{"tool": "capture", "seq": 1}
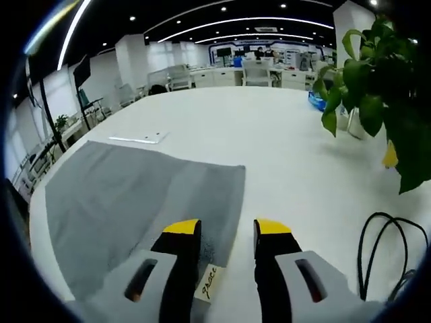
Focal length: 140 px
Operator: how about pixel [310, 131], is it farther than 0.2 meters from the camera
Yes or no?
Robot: Yes.
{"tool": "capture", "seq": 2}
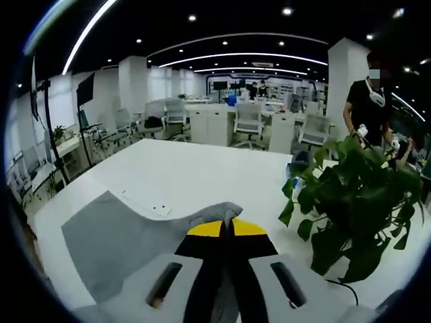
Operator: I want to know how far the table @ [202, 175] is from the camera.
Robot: Roughly 0.64 meters.
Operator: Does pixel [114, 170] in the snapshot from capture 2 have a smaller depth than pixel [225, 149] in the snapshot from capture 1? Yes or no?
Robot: No.
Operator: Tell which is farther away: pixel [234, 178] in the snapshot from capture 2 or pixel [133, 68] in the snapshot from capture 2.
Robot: Pixel [133, 68] in the snapshot from capture 2.
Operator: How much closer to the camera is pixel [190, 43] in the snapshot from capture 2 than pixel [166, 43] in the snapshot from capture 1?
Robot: 1.12 meters.
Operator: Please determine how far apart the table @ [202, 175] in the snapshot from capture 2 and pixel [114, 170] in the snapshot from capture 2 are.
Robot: Roughly 0.53 meters.
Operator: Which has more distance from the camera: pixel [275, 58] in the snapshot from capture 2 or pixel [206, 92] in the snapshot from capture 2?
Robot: Pixel [206, 92] in the snapshot from capture 2.
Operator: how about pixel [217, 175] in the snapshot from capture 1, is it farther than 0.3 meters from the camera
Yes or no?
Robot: No.
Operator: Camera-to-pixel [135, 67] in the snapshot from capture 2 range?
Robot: Roughly 3.14 meters.
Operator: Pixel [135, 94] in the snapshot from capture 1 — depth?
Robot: Roughly 2.89 meters.
